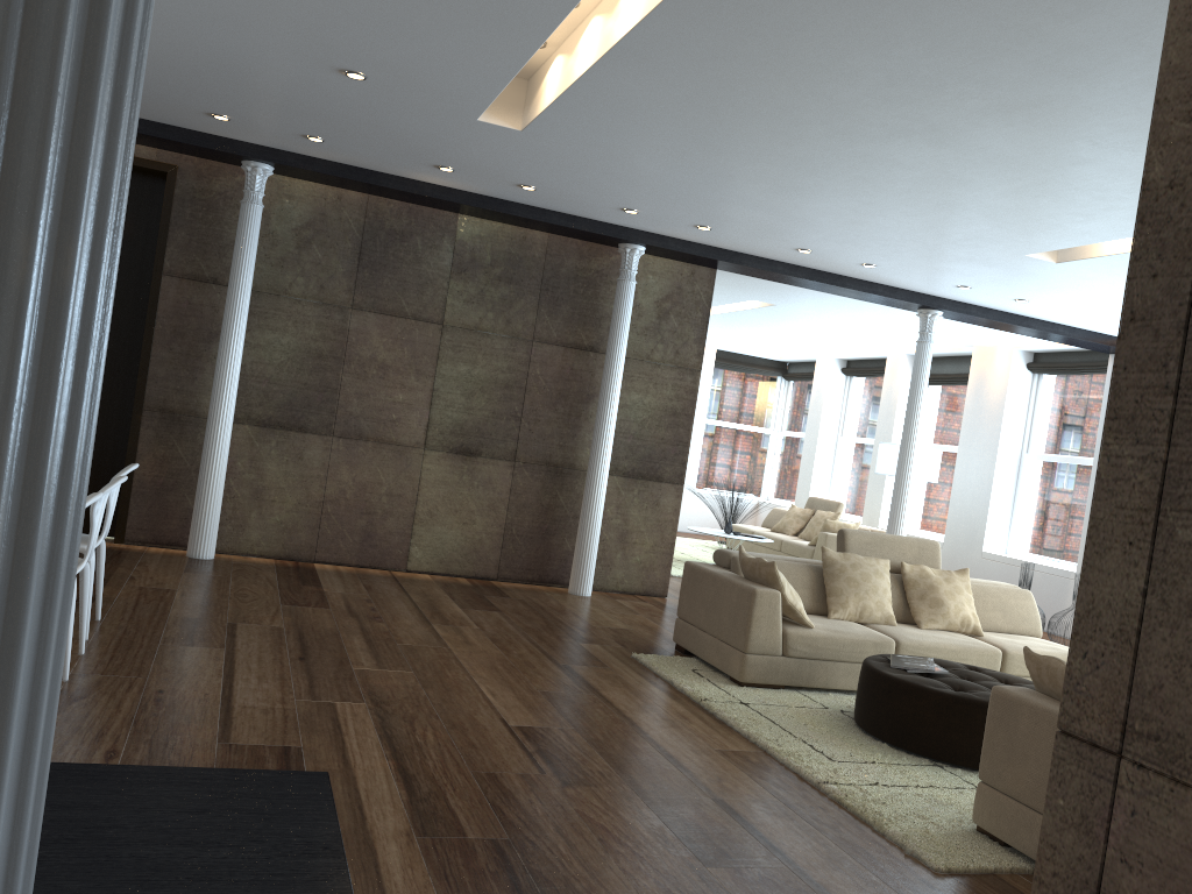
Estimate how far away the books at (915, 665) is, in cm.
540.4
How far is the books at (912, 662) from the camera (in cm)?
541.1
